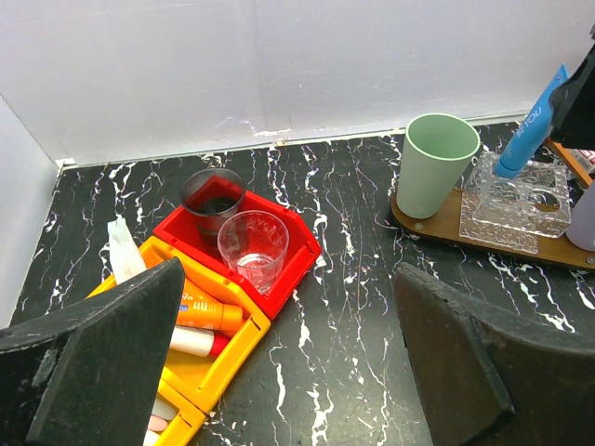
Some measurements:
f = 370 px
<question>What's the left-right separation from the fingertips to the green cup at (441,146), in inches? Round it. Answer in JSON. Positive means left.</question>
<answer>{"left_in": -8}</answer>
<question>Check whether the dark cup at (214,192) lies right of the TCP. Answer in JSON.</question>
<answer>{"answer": false}</answer>
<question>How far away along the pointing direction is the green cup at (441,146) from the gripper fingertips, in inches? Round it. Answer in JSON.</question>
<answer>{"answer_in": 12}</answer>
